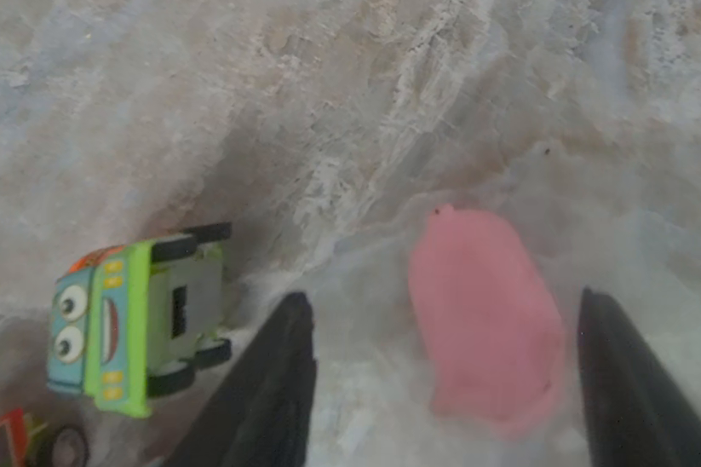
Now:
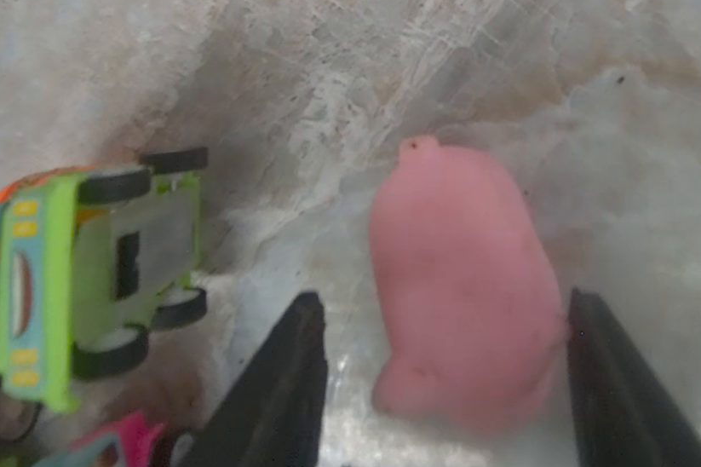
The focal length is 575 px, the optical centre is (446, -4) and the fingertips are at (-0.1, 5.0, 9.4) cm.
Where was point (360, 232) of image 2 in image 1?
[351, 285]
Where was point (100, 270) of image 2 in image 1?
[162, 314]
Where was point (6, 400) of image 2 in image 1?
[63, 447]
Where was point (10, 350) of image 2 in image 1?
[101, 373]
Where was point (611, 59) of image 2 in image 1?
[539, 135]
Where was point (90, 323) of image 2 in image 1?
[157, 353]
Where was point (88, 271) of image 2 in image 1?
[155, 313]
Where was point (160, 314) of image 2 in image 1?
[199, 356]
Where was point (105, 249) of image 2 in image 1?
[165, 298]
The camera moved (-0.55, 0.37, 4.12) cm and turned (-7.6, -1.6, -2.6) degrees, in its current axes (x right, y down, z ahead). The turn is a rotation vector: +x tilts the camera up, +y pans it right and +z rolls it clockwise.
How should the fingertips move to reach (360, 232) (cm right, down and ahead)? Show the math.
Same point in image 1: (351, 285)
Lens distortion: small, but non-square pixels can throw off triangulation
Depth by eye: about 12.2 cm
Right of the camera: about -1.8 cm
Down from the camera: about 4.7 cm
Offset = (right, down, depth) - fingertips = (-1.8, 4.7, 12.2) - (-0.1, 5.0, 9.4) = (-1.7, -0.3, 2.8) cm
Is that point where the fingertips would close? no
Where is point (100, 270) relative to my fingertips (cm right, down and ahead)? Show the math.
Same point in image 1: (162, 314)
Lens distortion: small
Without the rotation = (162, 314) rotated by (7.6, 1.6, 2.6) degrees = (186, 206)
Disparity in x = 186 - 100 = 86 px
Pixels from centre = 186 - 446 = -260 px
Depth = (focal length * move right - pixels from centre * move ahead) / disparity = (575 * (-0.55) - (-260) * 4.12) / 86 = (-316.25 - (-1071.2)) / 86 = 754.95 / 86 = 8.8 cm
Right of the camera: about -5.3 cm
Down from the camera: about 3.9 cm
Offset = (right, down, depth) - fingertips = (-5.3, 3.9, 8.8) - (-0.1, 5.0, 9.4) = (-5.2, -1.1, -0.6) cm
Is that point where the fingertips would close? no
